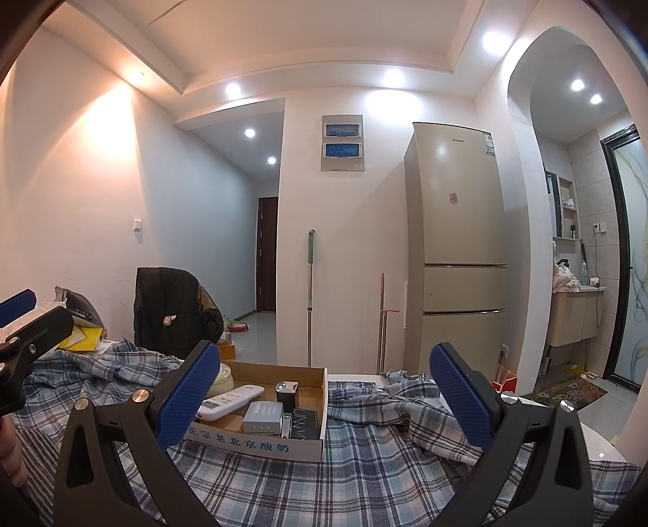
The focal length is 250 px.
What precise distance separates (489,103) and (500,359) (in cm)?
200.2

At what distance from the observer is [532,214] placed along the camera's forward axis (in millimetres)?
1143

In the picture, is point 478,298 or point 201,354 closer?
point 201,354

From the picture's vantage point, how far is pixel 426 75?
1.418 m

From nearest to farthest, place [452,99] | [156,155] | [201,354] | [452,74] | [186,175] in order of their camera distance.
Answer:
1. [201,354]
2. [452,74]
3. [452,99]
4. [156,155]
5. [186,175]

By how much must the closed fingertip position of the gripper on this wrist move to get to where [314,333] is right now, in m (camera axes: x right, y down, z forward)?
(-0.061, 0.417, 1.627)

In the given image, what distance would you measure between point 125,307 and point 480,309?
2544mm

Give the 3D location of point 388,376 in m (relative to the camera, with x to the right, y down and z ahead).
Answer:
(0.127, 0.206, 0.443)

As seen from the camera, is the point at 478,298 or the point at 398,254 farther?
the point at 398,254

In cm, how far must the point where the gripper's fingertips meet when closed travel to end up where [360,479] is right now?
19.4

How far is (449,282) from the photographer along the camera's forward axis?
46.44 inches

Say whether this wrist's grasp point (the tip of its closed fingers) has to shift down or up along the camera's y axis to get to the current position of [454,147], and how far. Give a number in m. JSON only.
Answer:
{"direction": "up", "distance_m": 0.733}

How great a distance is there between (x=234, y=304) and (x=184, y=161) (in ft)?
7.423

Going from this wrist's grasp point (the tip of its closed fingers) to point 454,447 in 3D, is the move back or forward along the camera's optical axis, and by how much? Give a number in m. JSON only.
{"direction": "forward", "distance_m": 0.061}

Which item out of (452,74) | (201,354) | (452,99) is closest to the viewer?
(201,354)

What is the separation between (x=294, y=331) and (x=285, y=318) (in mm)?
118

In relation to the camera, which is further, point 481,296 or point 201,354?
point 481,296

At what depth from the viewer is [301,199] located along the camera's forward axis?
70.17 inches

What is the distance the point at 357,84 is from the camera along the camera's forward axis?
5.483 ft

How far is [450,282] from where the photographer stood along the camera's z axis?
1178mm

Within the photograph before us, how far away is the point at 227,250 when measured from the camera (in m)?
3.497

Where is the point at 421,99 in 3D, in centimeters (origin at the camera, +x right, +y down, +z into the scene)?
(84.3, -146.2, 163.7)

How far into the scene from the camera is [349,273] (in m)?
1.730

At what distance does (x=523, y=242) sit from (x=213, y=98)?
2.789m

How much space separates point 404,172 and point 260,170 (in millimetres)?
2896

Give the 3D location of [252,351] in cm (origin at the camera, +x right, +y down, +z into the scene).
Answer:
(-75.4, 86.7, 250.5)

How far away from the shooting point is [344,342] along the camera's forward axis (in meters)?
1.726
